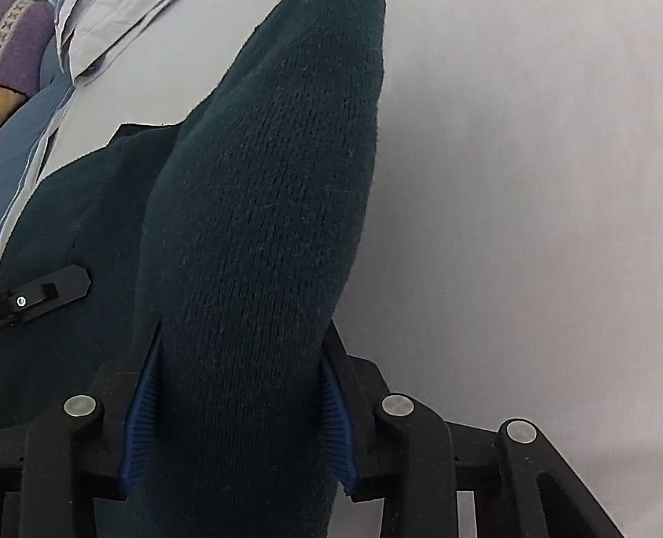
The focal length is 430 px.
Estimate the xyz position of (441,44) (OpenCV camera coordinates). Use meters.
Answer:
(0.071, -0.130, 0.222)

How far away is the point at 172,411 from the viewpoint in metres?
0.100

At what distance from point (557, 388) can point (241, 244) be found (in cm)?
12.4

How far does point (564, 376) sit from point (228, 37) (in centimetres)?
42.4

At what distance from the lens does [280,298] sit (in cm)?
10.1

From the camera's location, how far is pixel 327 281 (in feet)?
0.349

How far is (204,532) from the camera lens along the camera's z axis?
10.1 cm

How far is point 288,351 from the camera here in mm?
102

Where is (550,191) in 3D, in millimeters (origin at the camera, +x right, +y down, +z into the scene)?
(95, -29, 162)

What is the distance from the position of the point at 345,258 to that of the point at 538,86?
0.484ft

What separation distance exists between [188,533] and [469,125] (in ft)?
0.675

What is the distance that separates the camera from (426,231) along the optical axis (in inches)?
7.60

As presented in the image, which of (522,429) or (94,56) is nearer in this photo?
(522,429)

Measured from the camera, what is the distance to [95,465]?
0.062 meters

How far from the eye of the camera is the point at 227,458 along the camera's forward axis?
0.099 meters

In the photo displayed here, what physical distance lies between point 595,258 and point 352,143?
109mm

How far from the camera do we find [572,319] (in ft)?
0.465

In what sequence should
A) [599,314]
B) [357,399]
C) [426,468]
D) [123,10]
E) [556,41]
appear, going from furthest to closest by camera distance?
1. [123,10]
2. [556,41]
3. [599,314]
4. [357,399]
5. [426,468]

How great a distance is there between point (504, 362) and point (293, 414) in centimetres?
9.1

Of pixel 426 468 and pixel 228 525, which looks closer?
pixel 426 468

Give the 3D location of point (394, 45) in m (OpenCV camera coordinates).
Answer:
(0.046, -0.141, 0.245)

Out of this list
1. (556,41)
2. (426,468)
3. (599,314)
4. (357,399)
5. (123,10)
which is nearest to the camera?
(426,468)

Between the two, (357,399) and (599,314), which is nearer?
(357,399)
